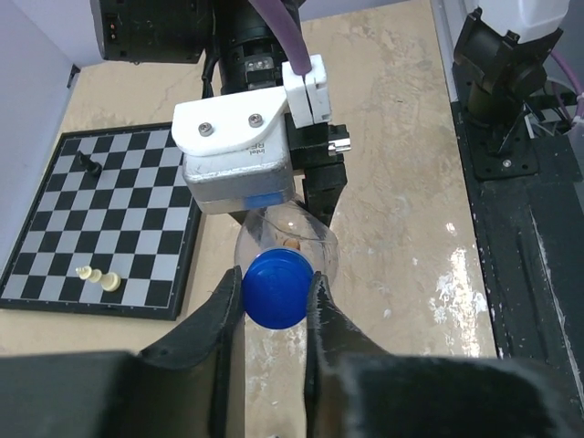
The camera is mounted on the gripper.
(1) Which of these two is further from the camera: the surface at x=538, y=260, the surface at x=236, y=347?
Solution: It would be the surface at x=538, y=260.
(2) How far is the surface at x=547, y=165 from me, looking through this camera (centimetres)? Roughly is fine.
Solution: Roughly 42 centimetres.
(3) I want to know how far the surface at x=408, y=118 is from the camera. Use centimetres. Roughly is fine.
Solution: Looks like 51 centimetres.
(4) The surface at x=53, y=231 or the surface at x=90, y=129, which one's closer?
Solution: The surface at x=53, y=231, by the look of it.
(5) What depth would a depth sensor at the camera report for the surface at x=213, y=365 (centimetres)? Roughly is fine.
Solution: That's 7 centimetres.
(6) Please compute the straight-line distance between the surface at x=90, y=129 and the surface at x=213, y=365. Use centimetres. Roughly is fine.
Solution: approx 73 centimetres
